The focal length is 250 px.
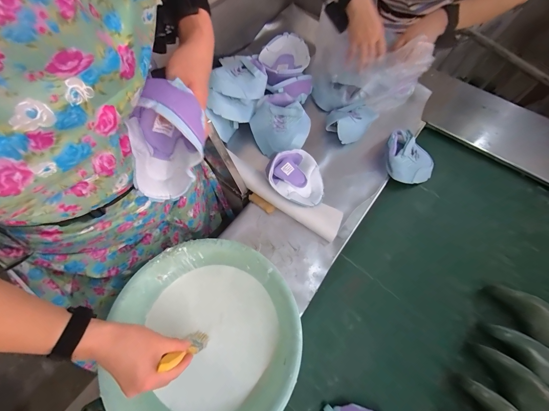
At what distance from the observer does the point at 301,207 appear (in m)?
0.581

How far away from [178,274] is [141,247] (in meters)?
0.088

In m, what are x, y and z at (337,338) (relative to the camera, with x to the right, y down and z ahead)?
(0.132, 0.280, 0.536)

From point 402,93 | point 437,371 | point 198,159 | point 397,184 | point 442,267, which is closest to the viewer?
point 198,159

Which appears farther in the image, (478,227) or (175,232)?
(478,227)

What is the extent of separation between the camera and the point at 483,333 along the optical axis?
1.750 ft

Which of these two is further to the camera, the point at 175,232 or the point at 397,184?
the point at 397,184

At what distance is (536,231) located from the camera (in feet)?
2.149

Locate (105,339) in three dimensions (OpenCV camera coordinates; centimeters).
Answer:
(-20.8, 16.6, 30.4)

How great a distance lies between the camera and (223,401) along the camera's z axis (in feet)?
1.490

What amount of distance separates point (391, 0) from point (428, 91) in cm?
28.1

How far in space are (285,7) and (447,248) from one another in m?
0.905

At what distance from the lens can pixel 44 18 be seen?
136 mm

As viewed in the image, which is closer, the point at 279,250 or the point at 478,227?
the point at 279,250

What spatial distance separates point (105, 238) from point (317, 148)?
0.553m

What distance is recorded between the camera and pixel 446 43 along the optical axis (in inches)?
26.12

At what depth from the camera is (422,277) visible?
1.918 feet

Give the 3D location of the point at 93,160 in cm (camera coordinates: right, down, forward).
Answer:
(-18.3, -4.6, 24.7)

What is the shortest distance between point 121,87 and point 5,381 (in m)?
1.484

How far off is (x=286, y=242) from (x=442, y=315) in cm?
36.8

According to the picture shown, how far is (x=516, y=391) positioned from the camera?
46.7 cm

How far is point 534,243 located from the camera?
63.5 centimetres

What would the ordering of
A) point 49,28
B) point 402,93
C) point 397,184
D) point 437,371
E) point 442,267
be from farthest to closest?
point 402,93 > point 397,184 > point 442,267 > point 437,371 > point 49,28
